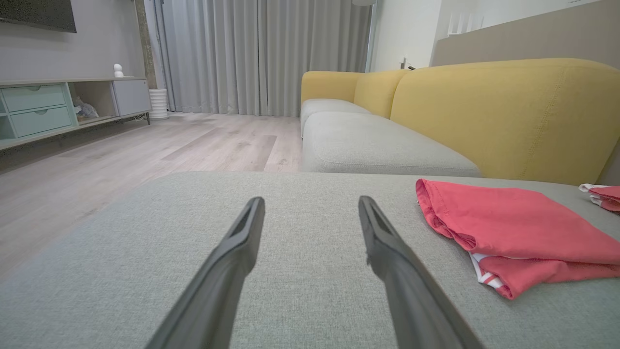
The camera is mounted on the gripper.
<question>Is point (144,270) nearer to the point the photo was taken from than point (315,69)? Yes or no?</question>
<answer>yes</answer>
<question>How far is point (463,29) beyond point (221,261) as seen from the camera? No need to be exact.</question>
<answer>roughly 153 centimeters</answer>
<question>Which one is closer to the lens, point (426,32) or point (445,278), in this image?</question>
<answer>point (445,278)</answer>
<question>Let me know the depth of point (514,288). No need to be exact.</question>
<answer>roughly 21 centimeters</answer>
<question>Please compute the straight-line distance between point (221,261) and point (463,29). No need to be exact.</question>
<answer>roughly 219 centimeters</answer>
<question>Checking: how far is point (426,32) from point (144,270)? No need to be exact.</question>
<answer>roughly 226 centimeters</answer>
